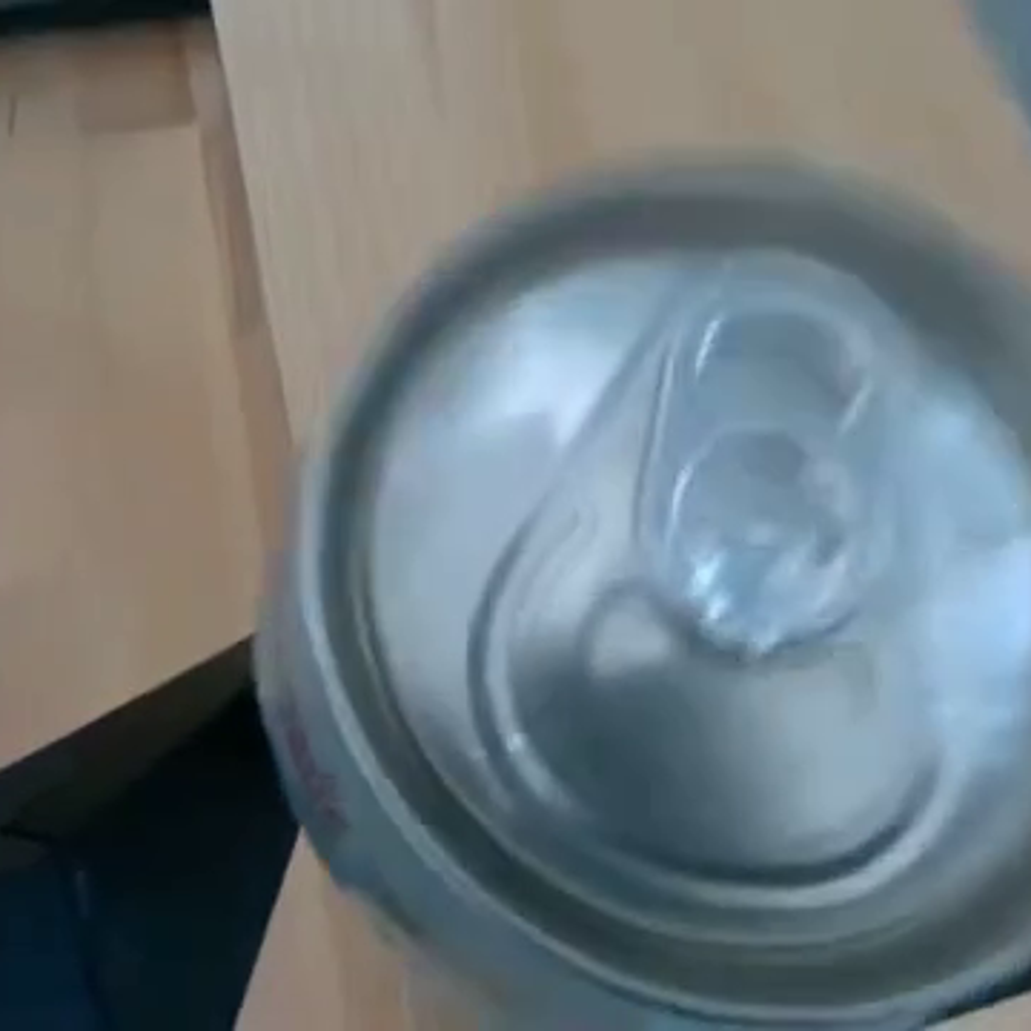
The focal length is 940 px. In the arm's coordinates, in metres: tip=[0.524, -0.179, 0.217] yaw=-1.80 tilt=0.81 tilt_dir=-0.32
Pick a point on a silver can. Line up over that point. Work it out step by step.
Silver can: pixel (746, 574)
Spot straight below the gripper: (647, 673)
Error right in the picture ≈ 0.000 m
Error up in the picture ≈ -0.003 m
Picture right, in the arm's axes = (cos(yaw), sin(yaw)) = (cos(-1.80), sin(-1.80)) = (-0.227, -0.974)
Picture up, in the arm's axes = (-sin(yaw), cos(yaw)) = (0.974, -0.227)
Move = error right * picture right + error up * picture up = 0.000 * (-0.227, -0.974) + (-0.003) * (0.974, -0.227) = (-0.003, 0.001) m
Target = tip + move = (0.524, -0.179) + (-0.003, 0.001) = (0.521, -0.178) m
Length of the move = sqrt((-0.003)^2 + 0.001^2) = 0.003 m
Lined up before moving (within 0.02 m)? 0.003 < 0.02, so yes
